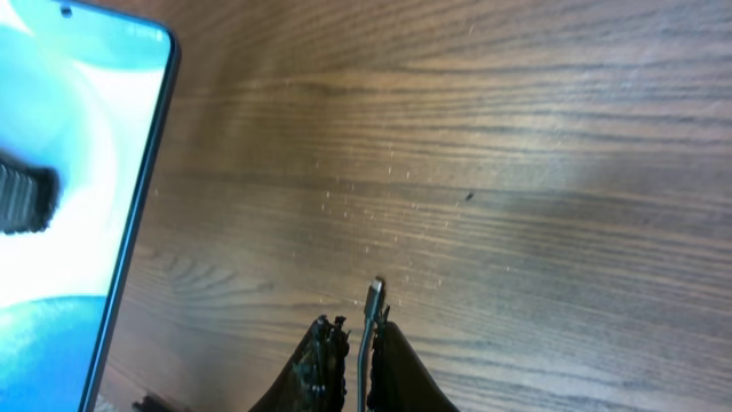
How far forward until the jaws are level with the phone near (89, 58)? About 6.0 centimeters along the axis.
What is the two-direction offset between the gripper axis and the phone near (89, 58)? You'd move 9.2 centimeters to the left and 6.4 centimeters up.
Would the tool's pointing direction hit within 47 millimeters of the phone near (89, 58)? no
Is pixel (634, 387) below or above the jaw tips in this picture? Pixel (634, 387) appears below the jaw tips in the picture.
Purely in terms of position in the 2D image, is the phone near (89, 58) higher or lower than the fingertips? In the 2D image, the phone near (89, 58) appears higher than the fingertips.
